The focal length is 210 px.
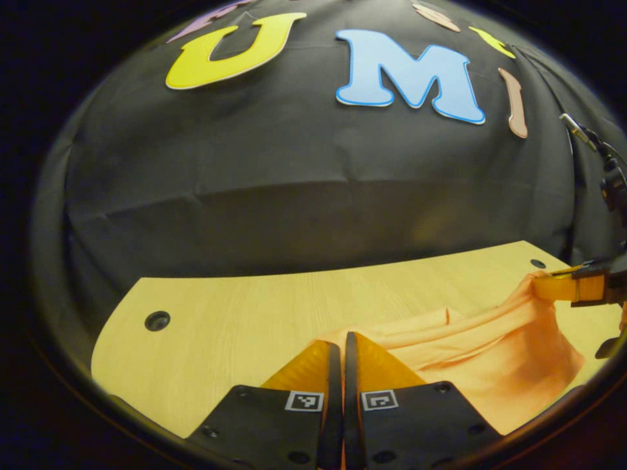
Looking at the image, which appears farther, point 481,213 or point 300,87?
point 481,213

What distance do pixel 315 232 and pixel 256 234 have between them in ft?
0.414

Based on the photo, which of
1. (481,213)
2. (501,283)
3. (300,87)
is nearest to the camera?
(501,283)

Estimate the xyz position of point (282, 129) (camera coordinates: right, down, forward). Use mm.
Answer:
(-69, -238, 366)

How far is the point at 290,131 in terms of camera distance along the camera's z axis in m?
0.370

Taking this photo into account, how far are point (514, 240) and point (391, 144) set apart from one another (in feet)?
1.816

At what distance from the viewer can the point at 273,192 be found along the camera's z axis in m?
0.403

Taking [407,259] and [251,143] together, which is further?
[407,259]

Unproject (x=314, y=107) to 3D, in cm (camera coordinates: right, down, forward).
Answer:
(-0.8, -29.6, 35.4)

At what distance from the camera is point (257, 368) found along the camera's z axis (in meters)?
0.200

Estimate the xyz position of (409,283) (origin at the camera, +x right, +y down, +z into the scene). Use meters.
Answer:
(0.169, 0.098, 0.332)

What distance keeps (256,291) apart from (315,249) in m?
0.166

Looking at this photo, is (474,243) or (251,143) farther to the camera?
(474,243)

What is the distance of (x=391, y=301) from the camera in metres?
0.297

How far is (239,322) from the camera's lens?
277mm

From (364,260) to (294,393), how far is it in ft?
1.364

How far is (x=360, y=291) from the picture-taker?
329mm

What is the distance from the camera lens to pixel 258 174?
15.31 inches

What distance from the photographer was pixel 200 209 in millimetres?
400

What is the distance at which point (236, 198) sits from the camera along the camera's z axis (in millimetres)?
401

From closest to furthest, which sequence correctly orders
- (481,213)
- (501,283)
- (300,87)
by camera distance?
(501,283) → (300,87) → (481,213)

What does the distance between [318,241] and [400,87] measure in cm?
42.3

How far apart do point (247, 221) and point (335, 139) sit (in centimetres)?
25.9
